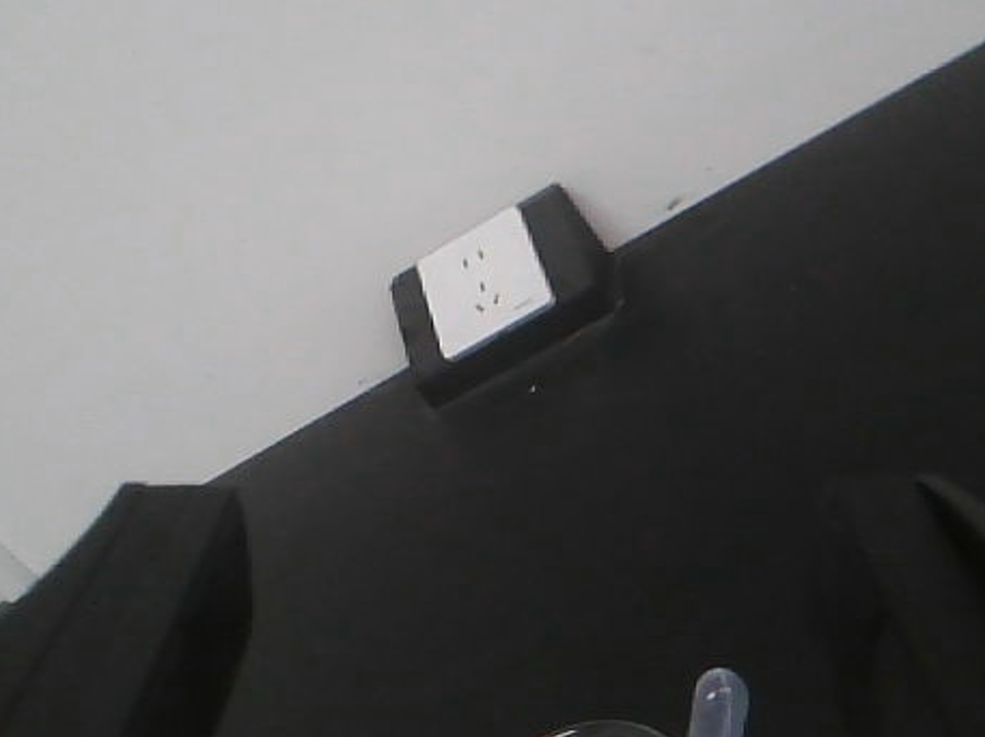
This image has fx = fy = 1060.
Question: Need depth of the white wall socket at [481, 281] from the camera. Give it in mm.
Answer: 705 millimetres.

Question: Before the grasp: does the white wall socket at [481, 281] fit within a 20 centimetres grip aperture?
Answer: Yes.

